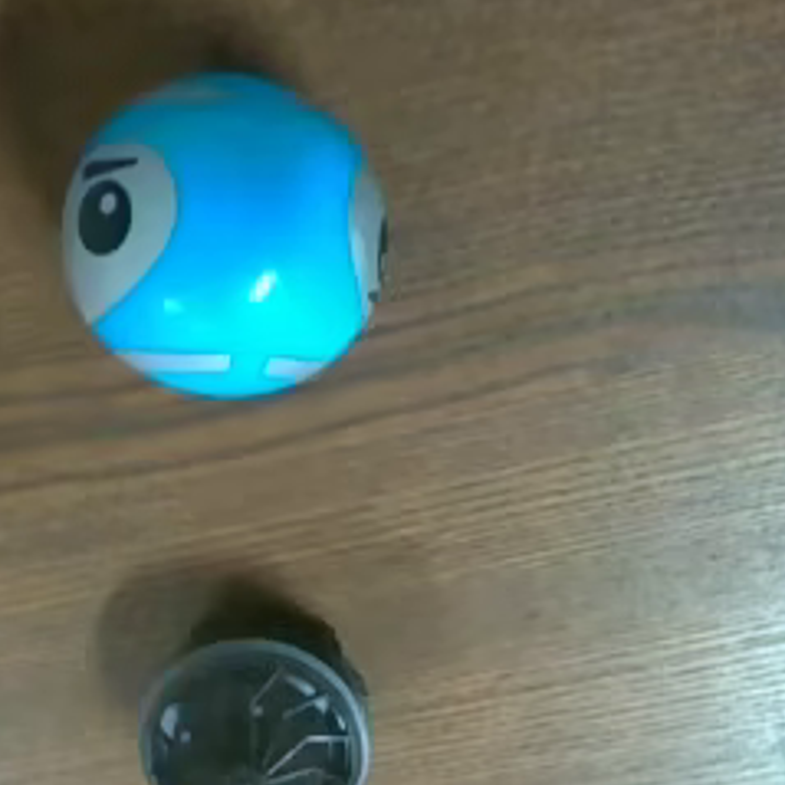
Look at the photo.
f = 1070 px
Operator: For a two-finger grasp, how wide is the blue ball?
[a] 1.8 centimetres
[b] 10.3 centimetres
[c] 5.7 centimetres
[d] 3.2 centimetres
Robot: c
